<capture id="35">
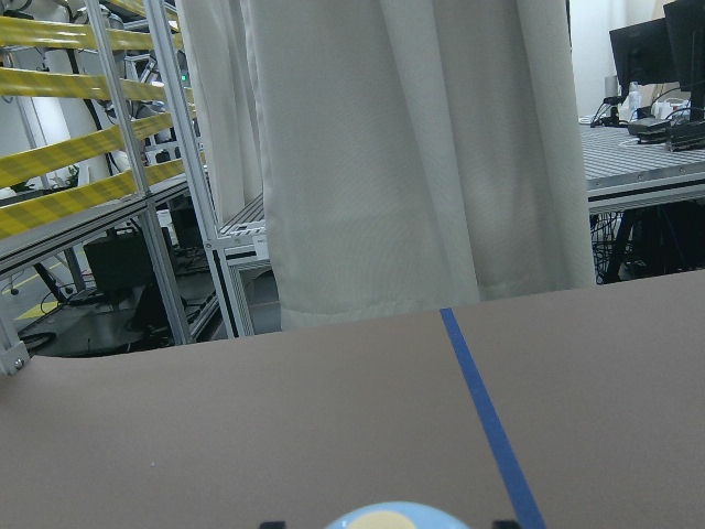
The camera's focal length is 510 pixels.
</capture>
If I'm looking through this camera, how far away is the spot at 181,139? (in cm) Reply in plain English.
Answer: It's about 97.4 cm away.
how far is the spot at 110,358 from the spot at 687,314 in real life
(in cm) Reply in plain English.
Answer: I'd say 47.1 cm.
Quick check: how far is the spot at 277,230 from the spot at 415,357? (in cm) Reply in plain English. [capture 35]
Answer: Around 68.2 cm.
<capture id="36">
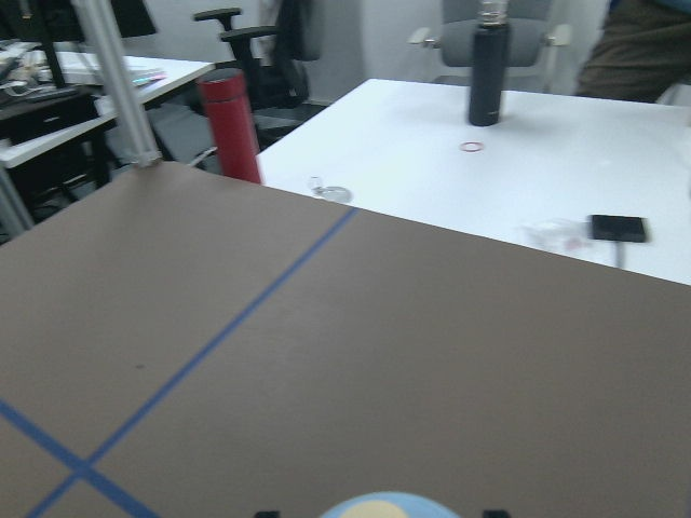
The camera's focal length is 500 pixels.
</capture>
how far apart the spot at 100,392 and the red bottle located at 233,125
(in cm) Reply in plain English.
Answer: About 41.2 cm apart.
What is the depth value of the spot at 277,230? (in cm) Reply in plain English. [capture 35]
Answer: Maybe 101.2 cm.
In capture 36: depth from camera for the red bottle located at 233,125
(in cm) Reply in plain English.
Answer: Looks like 71.3 cm.
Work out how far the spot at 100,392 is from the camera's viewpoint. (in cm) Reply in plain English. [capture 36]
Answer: I'd say 44.9 cm.
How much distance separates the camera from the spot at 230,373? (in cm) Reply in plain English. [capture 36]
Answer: The camera is 45.0 cm from the spot at 230,373.
